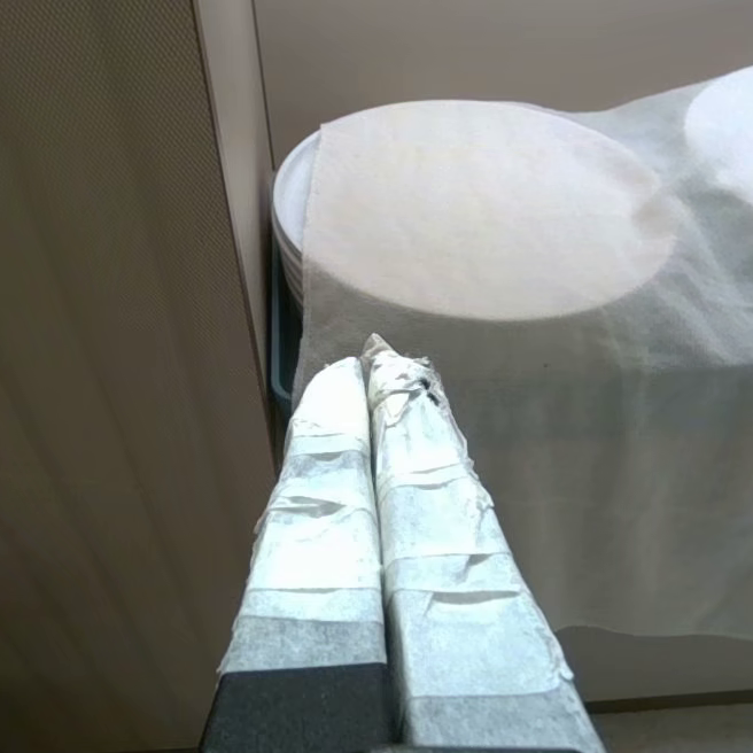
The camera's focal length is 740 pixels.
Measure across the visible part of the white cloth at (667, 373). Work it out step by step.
Real size ≈ 39.7 cm
Opposite edges: (667, 93), (667, 634)
Size in the image = 634 - 93 = 541 px
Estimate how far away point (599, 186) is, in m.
0.450
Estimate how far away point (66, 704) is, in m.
0.601
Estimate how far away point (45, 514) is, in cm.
42.0
